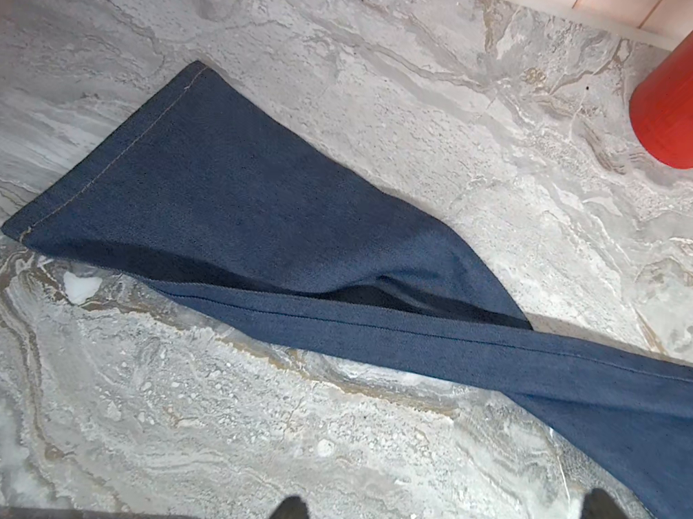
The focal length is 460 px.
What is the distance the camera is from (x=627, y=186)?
358mm

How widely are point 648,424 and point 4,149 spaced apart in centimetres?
47.7

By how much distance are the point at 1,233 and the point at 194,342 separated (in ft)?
0.44

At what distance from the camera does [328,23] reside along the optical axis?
387 mm

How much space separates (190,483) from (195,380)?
5.6cm

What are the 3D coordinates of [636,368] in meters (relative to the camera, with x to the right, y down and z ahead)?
(0.218, 0.078, 0.312)

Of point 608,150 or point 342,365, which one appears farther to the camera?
point 608,150

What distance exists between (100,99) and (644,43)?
0.47m

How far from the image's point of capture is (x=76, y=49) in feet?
1.23

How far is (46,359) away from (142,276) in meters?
0.07

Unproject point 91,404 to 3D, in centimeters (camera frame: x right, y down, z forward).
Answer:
(-14.4, 8.0, 31.5)

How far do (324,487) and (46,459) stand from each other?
15.6 centimetres

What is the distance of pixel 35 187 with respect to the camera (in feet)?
1.15

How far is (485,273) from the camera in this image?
0.33m

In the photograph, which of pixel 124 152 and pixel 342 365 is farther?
pixel 124 152

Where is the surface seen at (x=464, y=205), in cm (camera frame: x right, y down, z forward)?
(9.4, -4.0, 35.1)

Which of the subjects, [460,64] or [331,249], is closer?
[331,249]

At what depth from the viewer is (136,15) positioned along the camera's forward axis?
383 millimetres

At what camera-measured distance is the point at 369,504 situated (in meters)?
0.30

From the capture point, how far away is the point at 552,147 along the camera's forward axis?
1.200 ft

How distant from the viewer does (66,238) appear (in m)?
0.34

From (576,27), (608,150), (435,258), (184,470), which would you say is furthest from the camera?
(576,27)

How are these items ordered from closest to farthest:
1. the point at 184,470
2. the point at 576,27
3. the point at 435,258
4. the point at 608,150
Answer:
the point at 184,470
the point at 435,258
the point at 608,150
the point at 576,27
